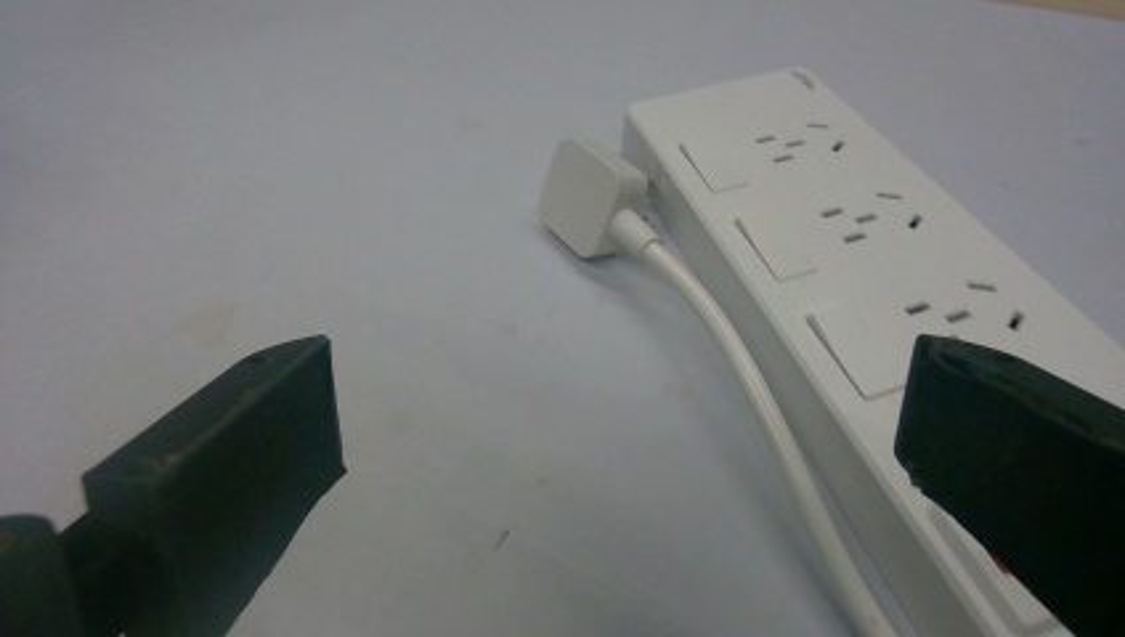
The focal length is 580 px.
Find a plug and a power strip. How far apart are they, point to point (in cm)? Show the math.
Plug: pixel (595, 187), depth ≈ 20.1 cm
Power strip: pixel (845, 261), depth ≈ 18.2 cm
Offset across the image ≈ 8.3 cm
Depth offset = 20.1 − 18.2 = 1.9 cm
Total distance = √(offset across the image² + depth offset²) = √(8.3² + 1.9²) = 8.5 cm
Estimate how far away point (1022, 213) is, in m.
0.227
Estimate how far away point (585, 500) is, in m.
0.164
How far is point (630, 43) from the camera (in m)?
0.319
